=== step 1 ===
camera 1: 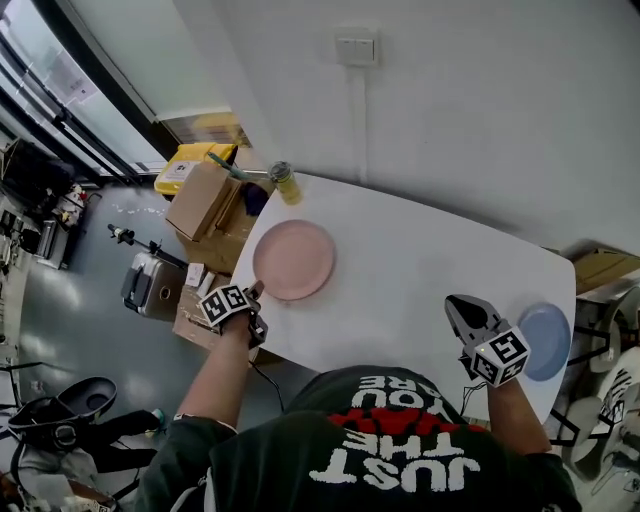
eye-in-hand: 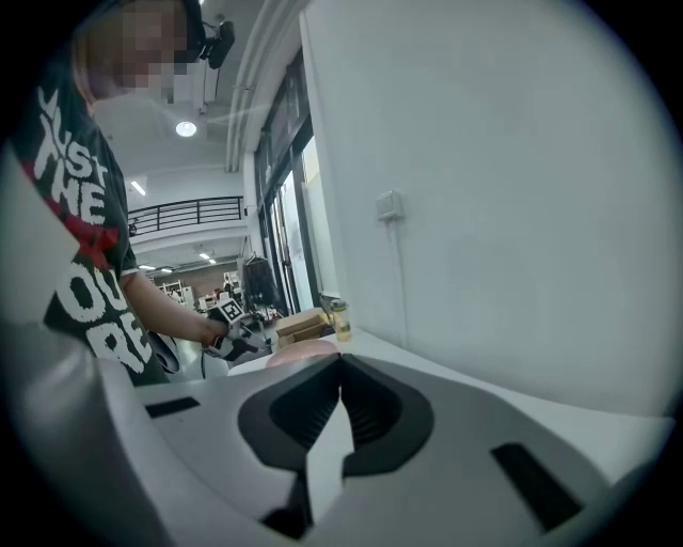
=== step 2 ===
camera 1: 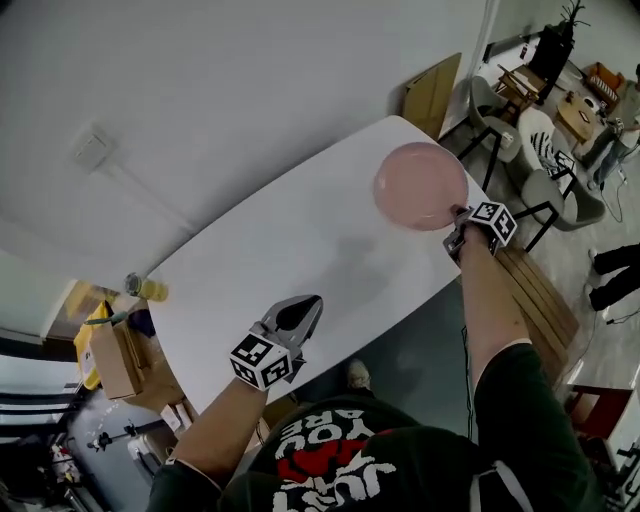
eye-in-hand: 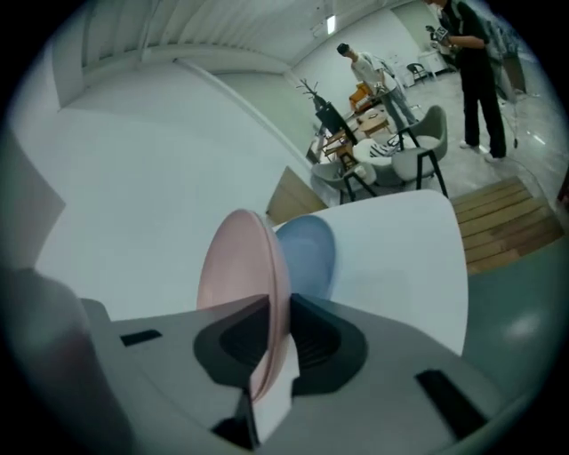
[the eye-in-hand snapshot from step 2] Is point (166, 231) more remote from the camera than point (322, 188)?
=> no
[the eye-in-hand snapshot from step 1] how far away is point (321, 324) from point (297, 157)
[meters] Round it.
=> roughly 1.9 m
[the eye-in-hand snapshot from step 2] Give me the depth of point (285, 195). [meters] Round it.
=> roughly 1.0 m
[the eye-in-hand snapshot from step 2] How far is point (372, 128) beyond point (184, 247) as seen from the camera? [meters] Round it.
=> roughly 1.1 m
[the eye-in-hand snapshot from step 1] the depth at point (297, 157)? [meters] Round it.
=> roughly 1.6 m
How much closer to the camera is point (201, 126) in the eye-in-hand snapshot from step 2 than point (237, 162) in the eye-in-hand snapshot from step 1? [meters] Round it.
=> 3.1 m
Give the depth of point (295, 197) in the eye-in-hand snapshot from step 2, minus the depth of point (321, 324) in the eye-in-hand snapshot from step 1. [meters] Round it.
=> 0.2 m
